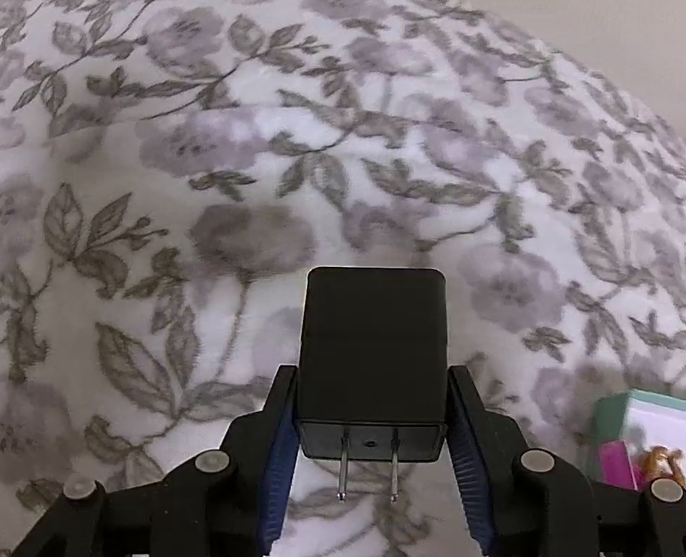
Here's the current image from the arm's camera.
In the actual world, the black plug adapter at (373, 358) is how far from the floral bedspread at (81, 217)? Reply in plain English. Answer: Somewhere around 20.1 centimeters.
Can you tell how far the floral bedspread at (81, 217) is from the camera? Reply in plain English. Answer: I'd say 22.2 centimeters.
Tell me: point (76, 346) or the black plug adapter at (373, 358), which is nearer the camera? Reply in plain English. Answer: Closer: the black plug adapter at (373, 358)
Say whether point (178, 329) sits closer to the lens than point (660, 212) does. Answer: Yes
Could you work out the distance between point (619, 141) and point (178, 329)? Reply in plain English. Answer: The distance is about 39.7 centimeters.
